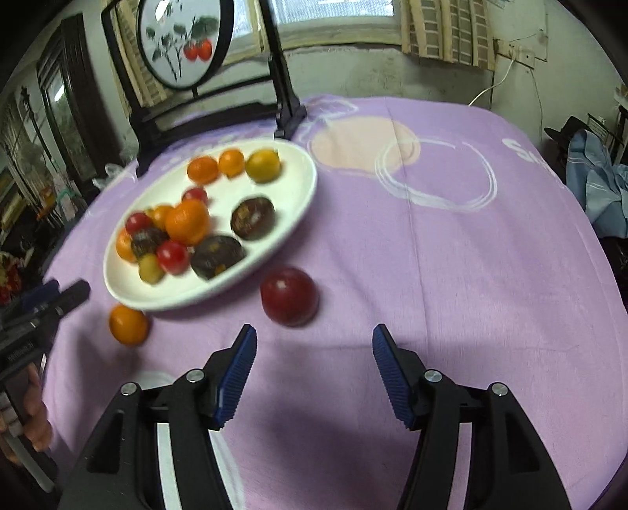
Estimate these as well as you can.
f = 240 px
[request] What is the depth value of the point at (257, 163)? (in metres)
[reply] 0.240 metres
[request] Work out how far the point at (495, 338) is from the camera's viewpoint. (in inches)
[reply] 5.0 inches
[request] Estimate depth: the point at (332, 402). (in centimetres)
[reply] 12.8 centimetres
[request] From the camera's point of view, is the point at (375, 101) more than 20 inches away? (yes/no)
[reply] No
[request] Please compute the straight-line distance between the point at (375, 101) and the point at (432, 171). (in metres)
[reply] 0.251 metres
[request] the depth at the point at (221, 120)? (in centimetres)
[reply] 36.5 centimetres
